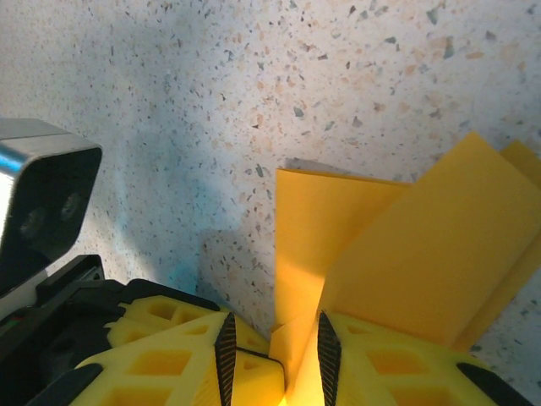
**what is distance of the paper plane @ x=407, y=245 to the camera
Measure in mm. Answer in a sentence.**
The distance between the lens and the paper plane @ x=407, y=245 is 74 mm.

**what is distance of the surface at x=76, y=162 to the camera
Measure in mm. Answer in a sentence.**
The distance between the lens and the surface at x=76, y=162 is 98 mm.

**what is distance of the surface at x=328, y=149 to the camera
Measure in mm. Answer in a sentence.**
The distance between the lens and the surface at x=328, y=149 is 101 mm.

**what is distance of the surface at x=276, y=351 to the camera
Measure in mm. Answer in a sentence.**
The distance between the lens and the surface at x=276, y=351 is 124 mm.

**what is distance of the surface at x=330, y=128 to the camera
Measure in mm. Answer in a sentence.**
The distance between the lens and the surface at x=330, y=128 is 99 mm.

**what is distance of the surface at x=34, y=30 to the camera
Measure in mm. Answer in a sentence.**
The distance between the lens and the surface at x=34, y=30 is 291 mm.

